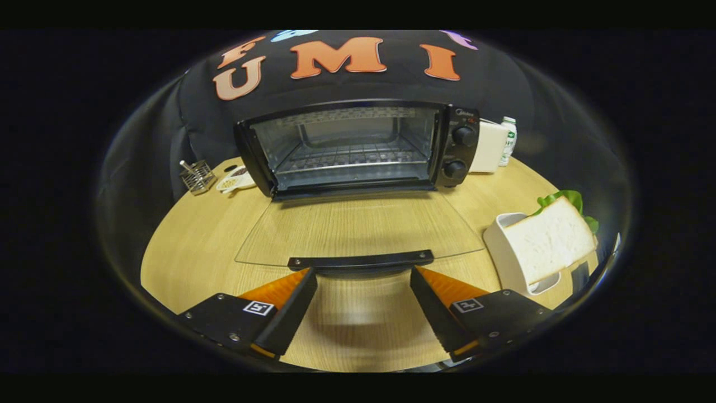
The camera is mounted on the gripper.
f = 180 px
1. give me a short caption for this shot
Gripper in front of an open toaster oven, with bread waiting on the side.
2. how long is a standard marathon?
A marathon is about 42.2 km long.
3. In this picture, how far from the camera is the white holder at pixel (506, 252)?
16.1 centimeters
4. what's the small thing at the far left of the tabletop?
It's a small metal wire rack.
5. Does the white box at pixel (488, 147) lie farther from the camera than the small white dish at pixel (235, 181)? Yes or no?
No
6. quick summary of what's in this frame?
A fisheye view of a gripper facing an open black toaster oven on a light wooden table, with bread and green leaves on the right and a small wire rack on the left.
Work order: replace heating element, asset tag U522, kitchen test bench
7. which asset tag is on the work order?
U522
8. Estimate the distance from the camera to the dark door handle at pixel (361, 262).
19.1 centimeters
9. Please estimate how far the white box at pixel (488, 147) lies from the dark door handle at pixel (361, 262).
40.4 centimeters
